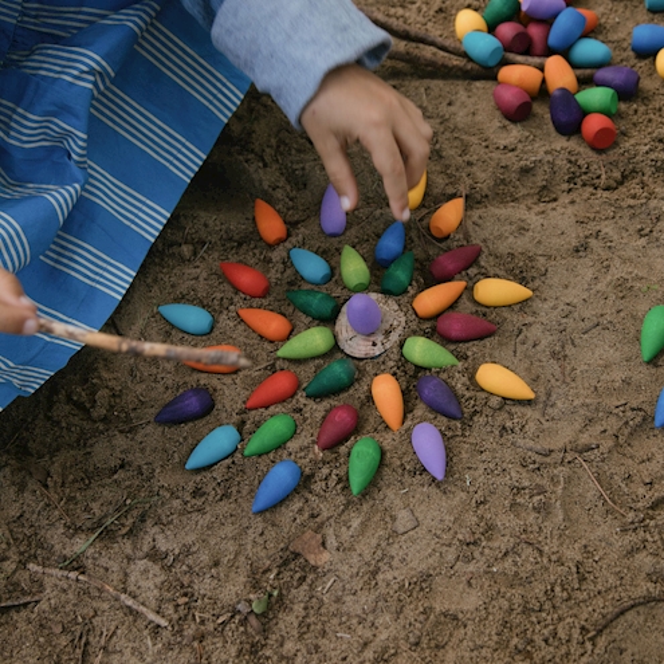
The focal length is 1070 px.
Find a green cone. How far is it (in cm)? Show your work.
Pixel: (307, 344)
Edges: (277, 354), (333, 336)
Size in the image = √((333 - 277)² + (354 - 336)²) = 59 px
Physical size ≈ 3.9 cm
Distance = focal length × physical size / size in the image = 1070 × 3.9 / 59 = 70.7 cm
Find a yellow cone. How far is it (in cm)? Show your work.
Pixel: (499, 293)
Edges: (472, 291), (531, 293)
Size in the image = √((531 - 472)² + (293 - 291)²) = 59 px
Physical size ≈ 3.9 cm
Distance = focal length × physical size / size in the image = 1070 × 3.9 / 59 = 70.7 cm
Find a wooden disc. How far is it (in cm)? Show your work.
Pixel: (374, 338)
Edges: (340, 346), (403, 314)
Size in the image = √((403 - 340)² + (346 - 314)²) = 71 px
Physical size ≈ 4.6 cm
Distance = focal length × physical size / size in the image = 1070 × 4.6 / 71 = 69.3 cm
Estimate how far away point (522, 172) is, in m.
0.77
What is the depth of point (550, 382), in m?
0.68
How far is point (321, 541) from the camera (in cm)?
63.9
